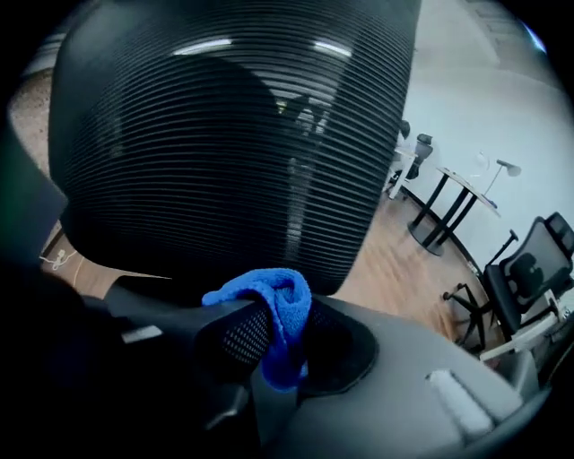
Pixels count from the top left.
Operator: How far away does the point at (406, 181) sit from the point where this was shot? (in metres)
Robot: 1.984 metres.
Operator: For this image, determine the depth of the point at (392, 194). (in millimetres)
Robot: Depth: 1747 millimetres.
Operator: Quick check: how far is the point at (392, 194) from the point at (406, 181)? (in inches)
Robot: Approximately 29.4 inches.
